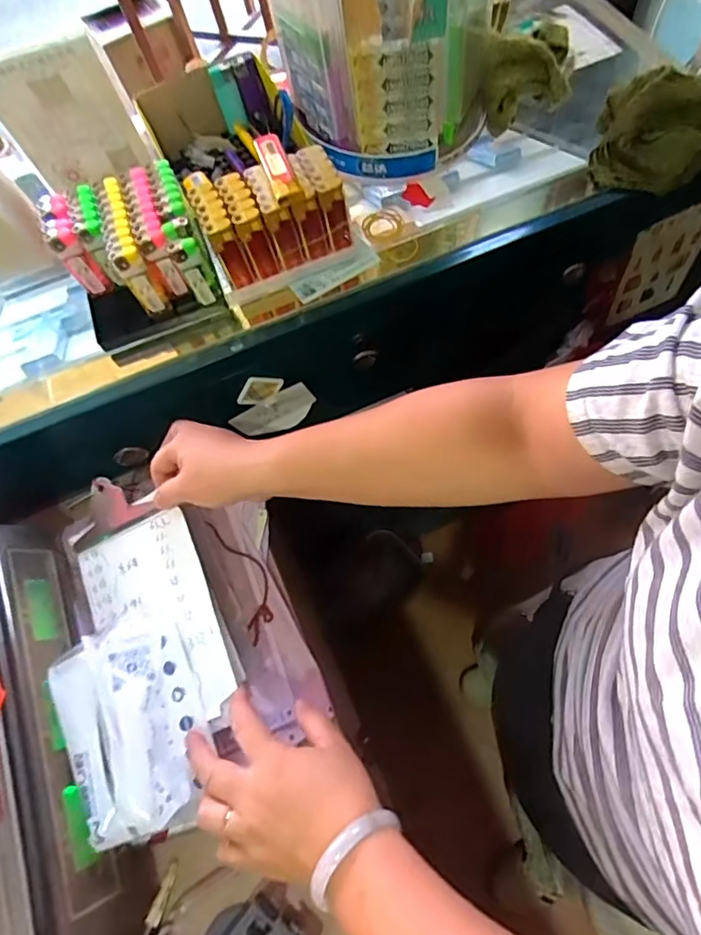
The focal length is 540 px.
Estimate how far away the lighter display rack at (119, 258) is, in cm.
49.2
